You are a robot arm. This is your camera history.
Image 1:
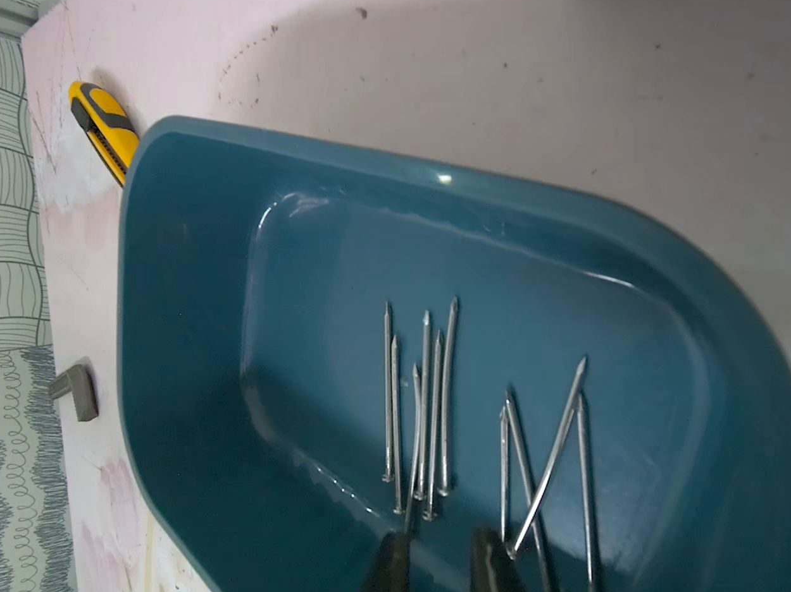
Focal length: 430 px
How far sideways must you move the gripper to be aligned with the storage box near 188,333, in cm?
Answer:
Left by 12.8 cm
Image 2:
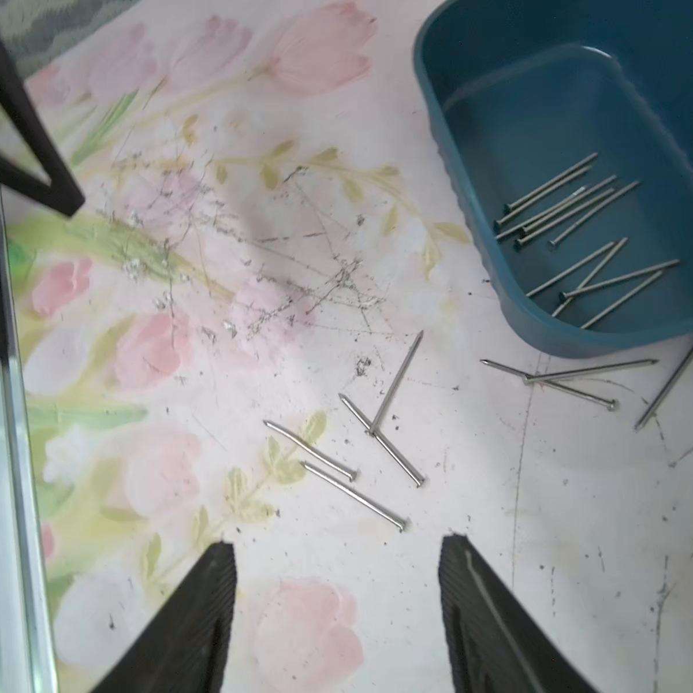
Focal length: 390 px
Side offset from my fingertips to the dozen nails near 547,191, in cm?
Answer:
Right by 14.5 cm
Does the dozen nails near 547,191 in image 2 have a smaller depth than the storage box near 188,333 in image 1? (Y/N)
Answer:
N
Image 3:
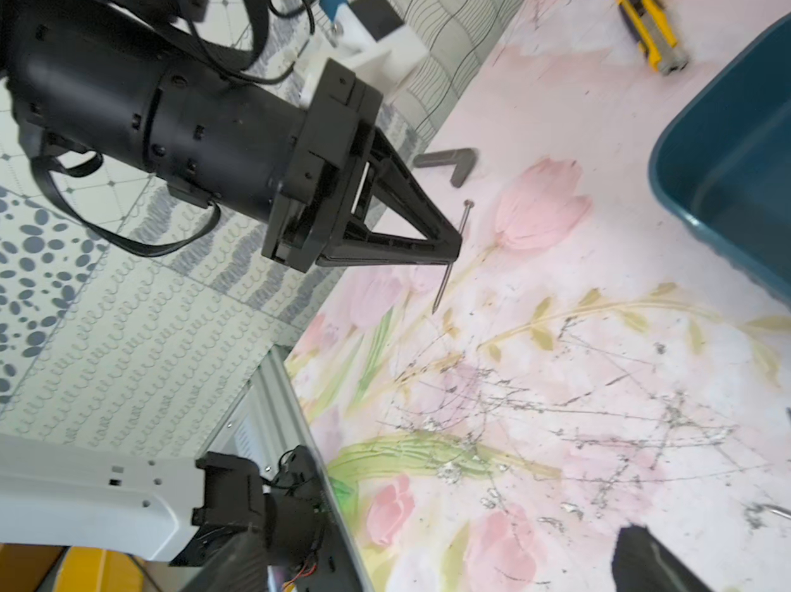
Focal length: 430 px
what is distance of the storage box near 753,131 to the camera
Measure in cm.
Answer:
31.9 cm
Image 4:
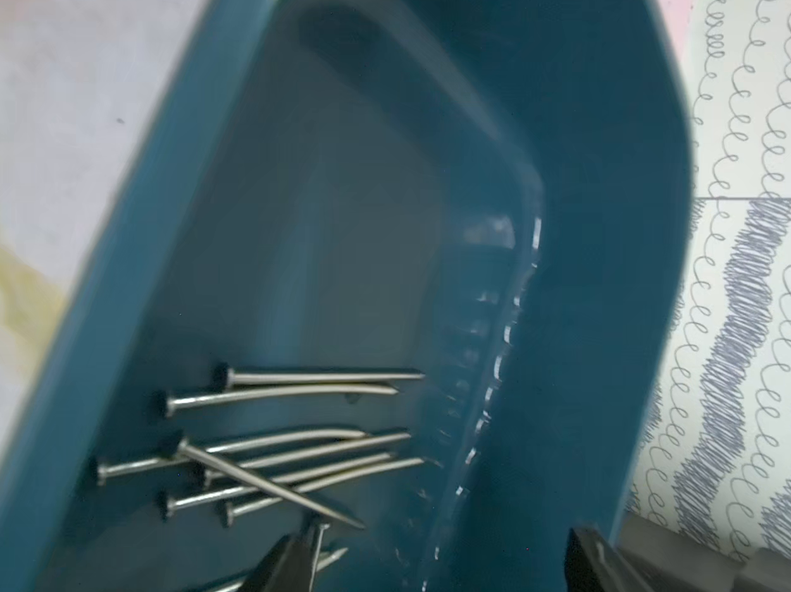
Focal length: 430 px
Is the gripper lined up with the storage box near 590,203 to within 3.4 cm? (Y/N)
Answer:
N
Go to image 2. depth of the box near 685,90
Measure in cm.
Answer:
24.2 cm
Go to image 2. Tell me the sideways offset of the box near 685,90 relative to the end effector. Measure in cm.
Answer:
Right by 21.7 cm
